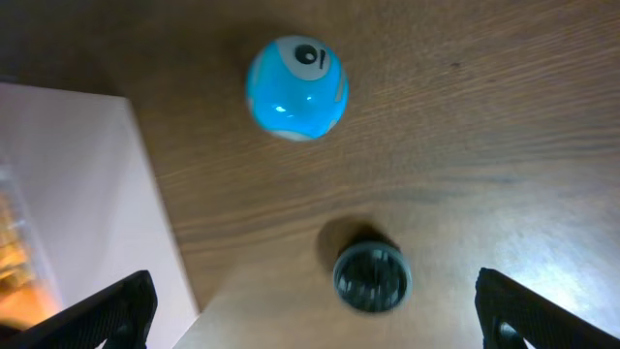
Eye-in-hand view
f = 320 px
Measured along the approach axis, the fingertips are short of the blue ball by 0.093 m.
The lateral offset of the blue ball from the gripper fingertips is 0.005 m left.
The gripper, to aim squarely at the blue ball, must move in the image up.
